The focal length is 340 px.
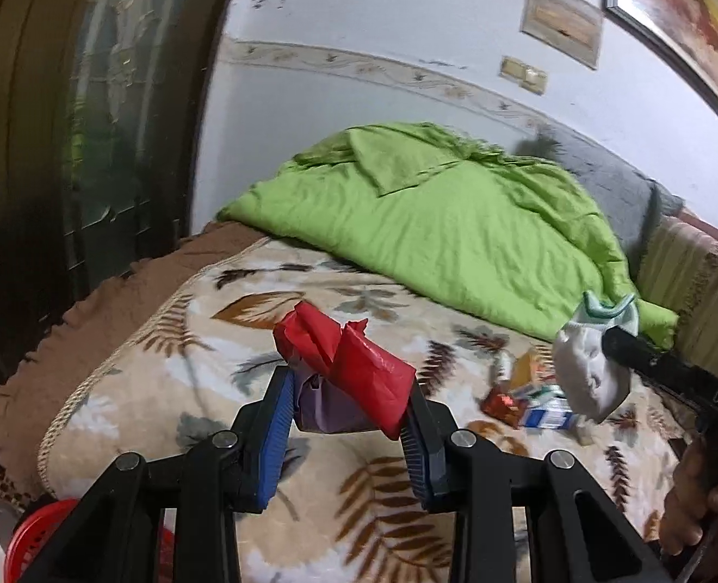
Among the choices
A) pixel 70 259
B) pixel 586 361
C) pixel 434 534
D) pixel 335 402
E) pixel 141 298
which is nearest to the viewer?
pixel 335 402

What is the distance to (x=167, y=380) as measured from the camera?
33.5cm

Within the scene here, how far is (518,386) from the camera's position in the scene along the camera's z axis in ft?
1.500

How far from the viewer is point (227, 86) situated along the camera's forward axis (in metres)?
0.983

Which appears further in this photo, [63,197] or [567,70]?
[567,70]

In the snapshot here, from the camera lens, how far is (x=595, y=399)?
0.529 ft

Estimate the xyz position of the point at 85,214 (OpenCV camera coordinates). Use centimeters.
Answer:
(-68.4, -19.3, 61.4)

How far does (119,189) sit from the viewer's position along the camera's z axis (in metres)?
0.722

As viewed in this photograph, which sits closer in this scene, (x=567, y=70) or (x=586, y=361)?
(x=586, y=361)

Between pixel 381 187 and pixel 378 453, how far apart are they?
0.607m

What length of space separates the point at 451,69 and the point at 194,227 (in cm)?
109.3

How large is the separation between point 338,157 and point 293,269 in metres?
0.380

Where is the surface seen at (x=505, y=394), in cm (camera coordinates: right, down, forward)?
(22.1, 15.4, 45.3)

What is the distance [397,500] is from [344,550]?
7.8cm

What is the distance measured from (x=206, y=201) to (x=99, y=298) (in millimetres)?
880

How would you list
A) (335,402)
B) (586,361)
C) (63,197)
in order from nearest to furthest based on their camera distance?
(335,402), (586,361), (63,197)

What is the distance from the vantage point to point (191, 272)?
0.547m

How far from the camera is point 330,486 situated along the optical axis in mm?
290

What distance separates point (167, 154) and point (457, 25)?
1.061 meters

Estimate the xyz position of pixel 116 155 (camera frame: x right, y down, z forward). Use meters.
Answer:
(-0.638, -0.361, 0.661)

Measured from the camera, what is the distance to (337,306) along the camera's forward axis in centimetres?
59.8

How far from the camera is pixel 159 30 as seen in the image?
0.579m
